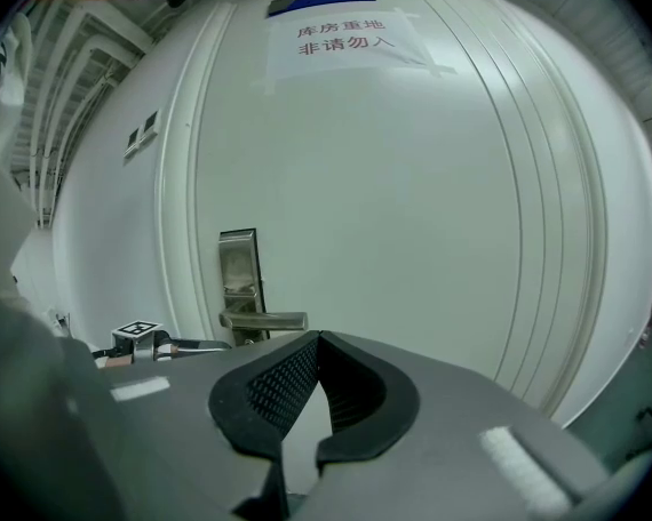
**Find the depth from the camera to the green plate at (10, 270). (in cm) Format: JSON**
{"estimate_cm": null}

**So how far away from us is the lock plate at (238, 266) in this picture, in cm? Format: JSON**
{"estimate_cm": 25.3}

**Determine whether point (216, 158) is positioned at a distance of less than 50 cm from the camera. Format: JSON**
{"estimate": true}

